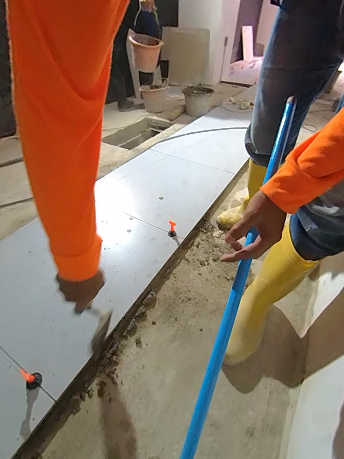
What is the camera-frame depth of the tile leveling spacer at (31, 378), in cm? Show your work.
Edge pixels: (22, 377), (42, 377)
True span across the line of sight ≈ 4.6 cm
Span in the image = 42 - 22 = 20 px
Focal length ≈ 220 px
Distance = focal length × true span / span in the image = 220 × 4.6 / 20 = 50.6 cm
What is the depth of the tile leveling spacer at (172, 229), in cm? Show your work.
Edge pixels: (172, 221), (172, 237)
True span across the line of sight ≈ 6.4 cm
Span in the image = 237 - 221 = 16 px
Distance = focal length × true span / span in the image = 220 × 6.4 / 16 = 88.0 cm
